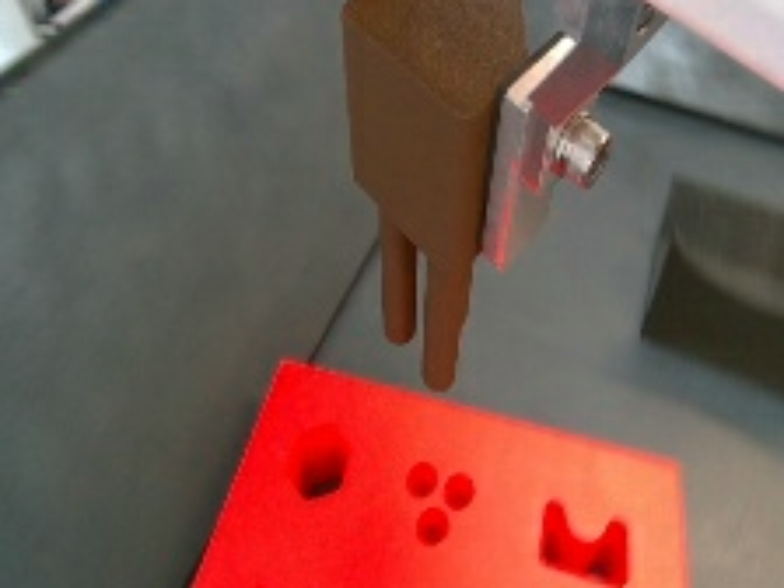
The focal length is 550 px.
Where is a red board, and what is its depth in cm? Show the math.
Position in the image: (530, 572)
Edge pixels: (211, 542), (684, 542)
Size in the image = 684 - 211 = 473 px
True size ~ 23.7 cm
Distance = focal length * true size / size in the image = 550 * 23.7 / 473 = 27.6 cm
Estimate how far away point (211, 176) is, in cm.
35.9
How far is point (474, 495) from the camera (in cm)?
28.6
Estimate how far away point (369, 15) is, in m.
0.120
